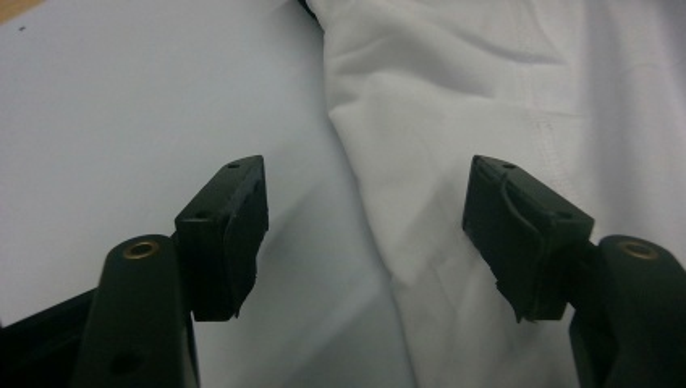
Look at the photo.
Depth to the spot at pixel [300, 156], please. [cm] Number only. 12.7
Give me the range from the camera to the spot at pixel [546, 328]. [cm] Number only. 9.0
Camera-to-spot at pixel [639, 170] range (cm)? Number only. 12.2
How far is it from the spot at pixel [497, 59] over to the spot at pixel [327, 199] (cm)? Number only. 8.4
